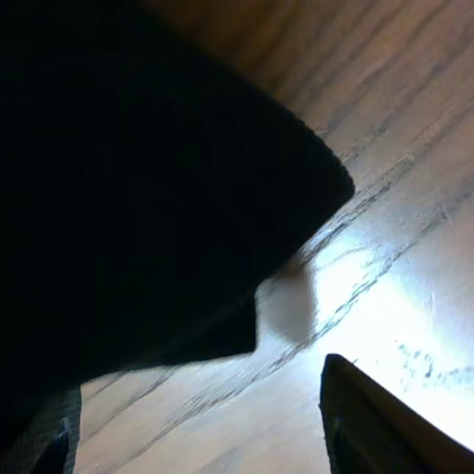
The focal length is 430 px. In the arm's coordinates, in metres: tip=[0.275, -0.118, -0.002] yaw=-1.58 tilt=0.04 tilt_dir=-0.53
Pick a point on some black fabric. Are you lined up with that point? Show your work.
Black fabric: pixel (57, 191)
Where the gripper would land: (196, 357)
Error right in the image ≈ -0.027 m
Error up in the image ≈ 0.046 m
Image right, in the arm's axes = (cos(yaw), sin(yaw)) = (cos(-1.58), sin(-1.58)) = (-0.009, -1.000)
Image up, in the arm's axes = (-sin(yaw), cos(yaw)) = (1.000, -0.009)
Move = error right × image right + error up × image up = -0.027 × (-0.009, -1.000) + 0.046 × (1.000, -0.009) = (0.046, 0.027) m
Target = tip + move = (0.275, -0.118) + (0.046, 0.027) = (0.321, -0.091) m
Distance to move = √(0.046² + 0.027²) = 0.053 m
Lined up (within 0.02 m)? 0.053 ≥ 0.02, so no
